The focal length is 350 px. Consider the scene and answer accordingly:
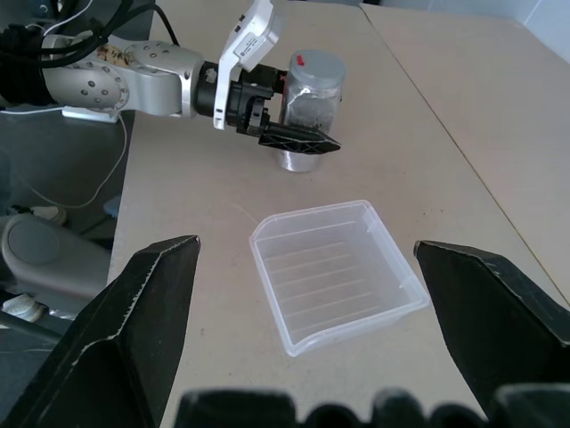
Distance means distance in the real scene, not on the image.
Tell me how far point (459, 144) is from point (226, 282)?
0.36m

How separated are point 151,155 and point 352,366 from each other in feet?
0.88

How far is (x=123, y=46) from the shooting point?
0.991ft

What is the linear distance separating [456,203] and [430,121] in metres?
0.15

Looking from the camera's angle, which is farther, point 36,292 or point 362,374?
point 36,292

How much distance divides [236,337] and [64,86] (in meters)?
0.25

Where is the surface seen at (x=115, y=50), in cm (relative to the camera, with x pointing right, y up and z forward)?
(-14.1, 14.0, 29.4)

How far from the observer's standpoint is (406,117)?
477 mm

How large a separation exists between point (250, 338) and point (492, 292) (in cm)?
21.3

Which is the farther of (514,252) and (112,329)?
(514,252)

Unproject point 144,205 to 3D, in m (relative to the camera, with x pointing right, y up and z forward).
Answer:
(-0.123, 0.009, 0.315)

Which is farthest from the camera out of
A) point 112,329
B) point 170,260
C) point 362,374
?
point 362,374

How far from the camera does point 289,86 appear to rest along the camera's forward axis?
1.007 feet

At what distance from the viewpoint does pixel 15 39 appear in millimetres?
276

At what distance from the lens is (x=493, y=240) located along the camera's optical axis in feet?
1.18

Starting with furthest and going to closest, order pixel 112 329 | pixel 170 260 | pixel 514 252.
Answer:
1. pixel 514 252
2. pixel 170 260
3. pixel 112 329

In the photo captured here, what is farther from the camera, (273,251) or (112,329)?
(273,251)

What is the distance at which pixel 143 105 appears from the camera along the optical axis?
0.32 meters

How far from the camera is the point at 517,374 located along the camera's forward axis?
65mm

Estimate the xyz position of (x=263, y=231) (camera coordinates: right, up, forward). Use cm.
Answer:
(-1.5, -1.2, 28.1)

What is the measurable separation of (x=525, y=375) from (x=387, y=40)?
0.68 m

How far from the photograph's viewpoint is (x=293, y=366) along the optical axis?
25.1 cm

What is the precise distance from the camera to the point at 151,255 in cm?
7.6
